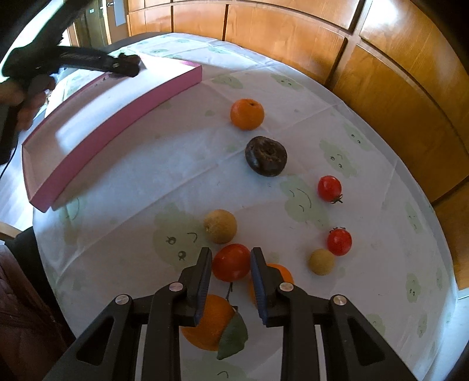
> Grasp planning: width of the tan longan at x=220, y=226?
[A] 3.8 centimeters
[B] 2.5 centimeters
[B] 2.5 centimeters
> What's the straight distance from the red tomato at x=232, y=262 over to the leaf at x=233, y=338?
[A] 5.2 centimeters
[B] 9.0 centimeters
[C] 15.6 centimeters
[A] 5.2 centimeters
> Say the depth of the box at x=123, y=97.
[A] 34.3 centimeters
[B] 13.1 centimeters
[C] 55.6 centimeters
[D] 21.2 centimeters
[D] 21.2 centimeters
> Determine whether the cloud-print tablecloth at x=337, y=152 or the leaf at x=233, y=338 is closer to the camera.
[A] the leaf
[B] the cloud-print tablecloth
[A] the leaf
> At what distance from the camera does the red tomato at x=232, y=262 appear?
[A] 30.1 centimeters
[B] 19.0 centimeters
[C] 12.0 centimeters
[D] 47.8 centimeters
[C] 12.0 centimeters
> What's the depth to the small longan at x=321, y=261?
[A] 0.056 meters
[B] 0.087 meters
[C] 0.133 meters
[C] 0.133 meters
